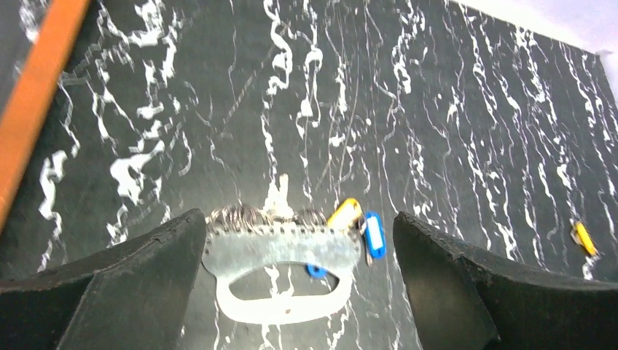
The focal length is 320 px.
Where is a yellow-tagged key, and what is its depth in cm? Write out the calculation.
Location: (346, 215)
Edges: (335, 227), (358, 202)
Size in the image = √((358 − 335)² + (227 − 202)²) = 34 px
Actual size ≈ 3.7 cm
Distance from the camera = focal length × actual size ÷ size in the image = 320 × 3.7 ÷ 34 = 34.8 cm
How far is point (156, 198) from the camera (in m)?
0.266
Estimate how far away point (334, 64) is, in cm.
38.2
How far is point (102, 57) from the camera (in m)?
0.282
